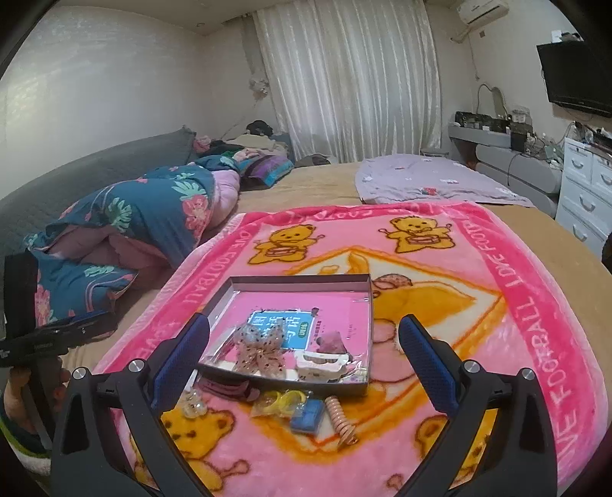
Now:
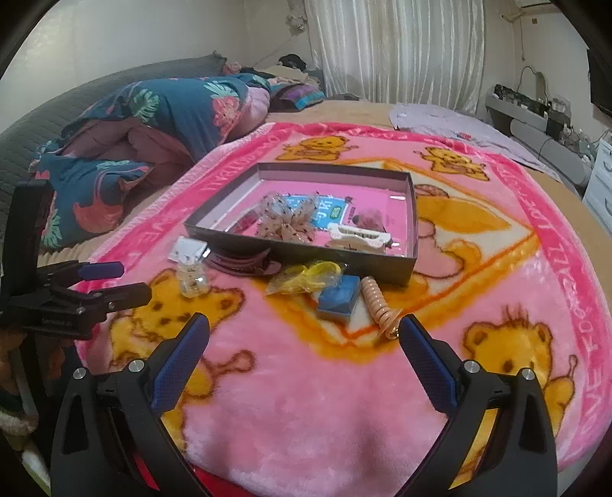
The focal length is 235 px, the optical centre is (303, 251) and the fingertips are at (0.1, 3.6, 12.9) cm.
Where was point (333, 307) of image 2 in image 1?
[301, 428]
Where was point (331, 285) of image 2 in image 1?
[298, 413]
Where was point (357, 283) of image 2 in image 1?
[320, 405]
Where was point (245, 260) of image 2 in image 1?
[231, 386]
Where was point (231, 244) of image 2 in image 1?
[218, 375]
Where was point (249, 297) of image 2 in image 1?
[239, 418]
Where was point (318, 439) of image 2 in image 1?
out of view
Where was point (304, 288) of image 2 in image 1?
[278, 414]
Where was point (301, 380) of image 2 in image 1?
[284, 478]
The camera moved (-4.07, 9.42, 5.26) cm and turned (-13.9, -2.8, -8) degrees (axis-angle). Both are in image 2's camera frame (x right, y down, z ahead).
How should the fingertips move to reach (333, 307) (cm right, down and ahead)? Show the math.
Match in image 1: (301, 428)
Lens distortion: too large to triangulate
Depth ~ 20.1 cm
Right of the camera = (x - centre x) * depth / focal length = (333 - 303) * 20.1 / 235 = 2.6 cm
Down from the camera = (y - centre y) * depth / focal length = (307 - 251) * 20.1 / 235 = 4.8 cm
Offset = (right, down, depth) - fingertips = (2.6, 4.8, 20.1) - (0.1, 3.6, 12.9) = (2.5, 1.2, 7.2) cm
Between the fingers? no
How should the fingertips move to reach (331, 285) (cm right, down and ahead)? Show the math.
Match in image 1: (298, 413)
Lens distortion: too large to triangulate
Depth ~ 21.1 cm
Right of the camera = (x - centre x) * depth / focal length = (331 - 303) * 21.1 / 235 = 2.5 cm
Down from the camera = (y - centre y) * depth / focal length = (285 - 251) * 21.1 / 235 = 3.1 cm
Offset = (right, down, depth) - fingertips = (2.5, 3.1, 21.1) - (0.1, 3.6, 12.9) = (2.4, -0.5, 8.2) cm
Between the fingers? no
